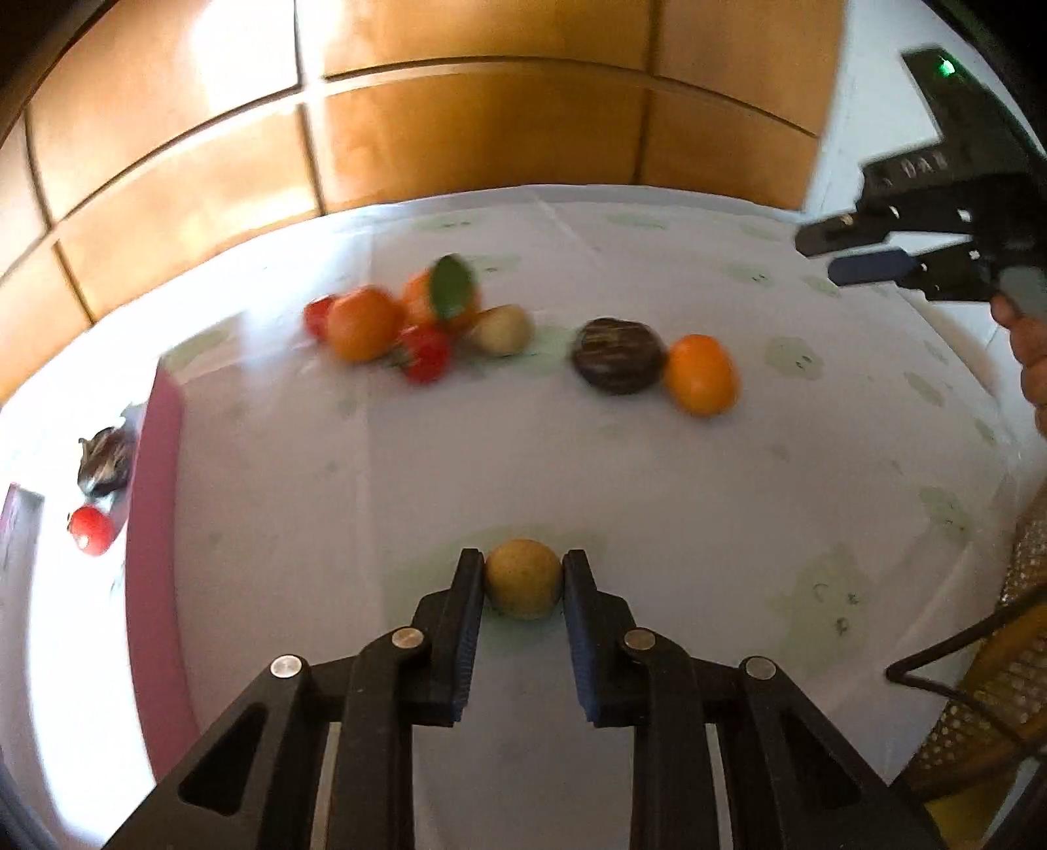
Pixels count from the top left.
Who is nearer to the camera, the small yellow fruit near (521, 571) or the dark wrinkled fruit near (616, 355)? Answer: It's the small yellow fruit.
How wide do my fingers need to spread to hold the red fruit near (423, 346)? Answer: The red fruit near (423, 346): about 2.6 centimetres.
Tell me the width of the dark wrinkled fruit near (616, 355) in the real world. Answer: Just about 4.3 centimetres.
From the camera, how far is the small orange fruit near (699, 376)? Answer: That's 16.3 centimetres.
